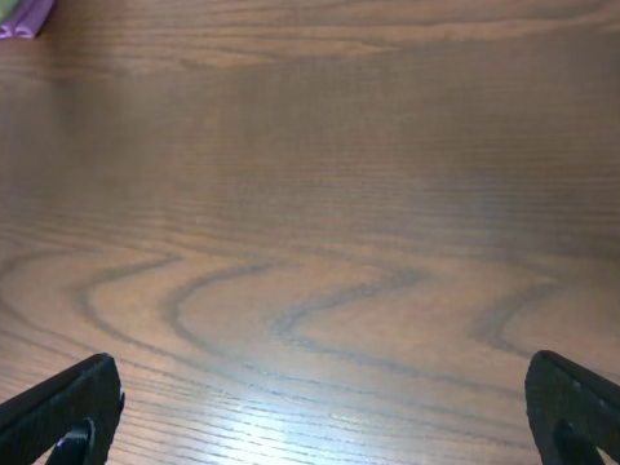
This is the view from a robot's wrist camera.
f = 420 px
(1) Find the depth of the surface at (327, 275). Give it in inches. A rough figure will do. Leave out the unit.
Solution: 12
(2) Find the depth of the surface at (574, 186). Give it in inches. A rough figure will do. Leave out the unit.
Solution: 10
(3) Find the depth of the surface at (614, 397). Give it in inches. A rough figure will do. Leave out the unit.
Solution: 3
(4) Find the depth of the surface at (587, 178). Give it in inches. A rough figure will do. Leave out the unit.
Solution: 10
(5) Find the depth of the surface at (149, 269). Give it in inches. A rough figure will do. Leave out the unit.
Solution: 14
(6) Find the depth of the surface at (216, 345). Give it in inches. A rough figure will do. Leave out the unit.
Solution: 12
